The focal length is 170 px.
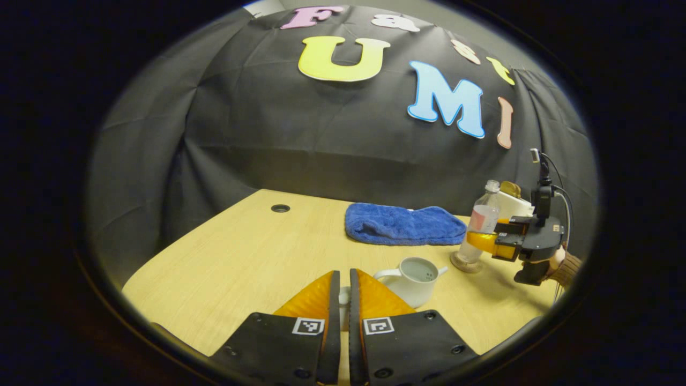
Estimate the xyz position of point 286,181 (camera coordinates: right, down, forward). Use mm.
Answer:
(-206, -72, 613)

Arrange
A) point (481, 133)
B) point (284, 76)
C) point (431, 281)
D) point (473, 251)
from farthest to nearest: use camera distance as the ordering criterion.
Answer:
point (481, 133) → point (284, 76) → point (473, 251) → point (431, 281)

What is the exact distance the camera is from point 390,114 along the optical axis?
0.517 meters

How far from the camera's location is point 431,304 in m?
0.197

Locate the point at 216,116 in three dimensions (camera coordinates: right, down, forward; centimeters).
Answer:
(-49.0, -36.1, 45.7)

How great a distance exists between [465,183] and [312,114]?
69.1cm

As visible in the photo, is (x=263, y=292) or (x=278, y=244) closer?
(x=263, y=292)

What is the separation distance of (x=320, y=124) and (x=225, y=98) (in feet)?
1.366

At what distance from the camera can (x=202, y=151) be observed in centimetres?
50.2

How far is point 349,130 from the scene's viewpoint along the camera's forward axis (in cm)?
53.8

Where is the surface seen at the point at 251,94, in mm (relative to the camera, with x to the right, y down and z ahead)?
(-328, -426, 447)

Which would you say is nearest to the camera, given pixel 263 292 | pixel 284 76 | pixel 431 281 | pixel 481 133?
pixel 431 281

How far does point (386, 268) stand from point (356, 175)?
0.394 metres

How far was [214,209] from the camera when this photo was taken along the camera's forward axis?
0.603m

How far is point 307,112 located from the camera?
50.6 cm

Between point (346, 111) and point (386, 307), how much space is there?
594mm

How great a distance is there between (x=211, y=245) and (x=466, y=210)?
0.935 metres

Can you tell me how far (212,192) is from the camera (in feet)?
1.863

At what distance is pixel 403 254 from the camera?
349mm

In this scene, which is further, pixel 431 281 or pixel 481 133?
pixel 481 133

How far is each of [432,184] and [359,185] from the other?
0.969ft

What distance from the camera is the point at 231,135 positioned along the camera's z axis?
1.649 ft
